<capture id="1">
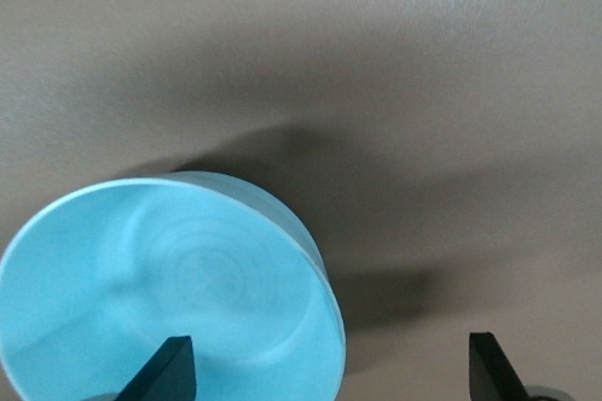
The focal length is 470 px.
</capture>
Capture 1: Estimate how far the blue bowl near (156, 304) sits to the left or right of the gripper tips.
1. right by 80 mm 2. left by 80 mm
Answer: 2. left by 80 mm
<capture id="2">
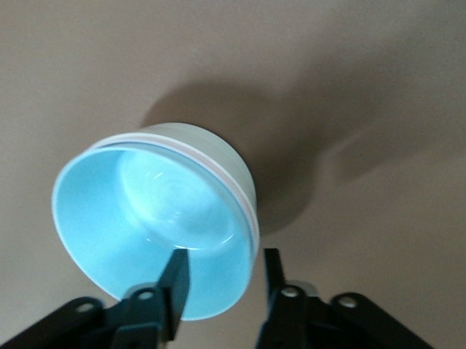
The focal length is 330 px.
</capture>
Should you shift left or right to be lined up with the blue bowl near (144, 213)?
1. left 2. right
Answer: 1. left
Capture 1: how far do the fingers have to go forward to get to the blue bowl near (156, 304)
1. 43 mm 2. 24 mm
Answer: 1. 43 mm
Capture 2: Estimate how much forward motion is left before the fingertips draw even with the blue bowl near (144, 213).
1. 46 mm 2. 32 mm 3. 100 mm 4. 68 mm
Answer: 1. 46 mm
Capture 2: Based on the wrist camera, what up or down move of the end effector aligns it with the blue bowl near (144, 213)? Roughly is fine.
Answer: up by 13 mm
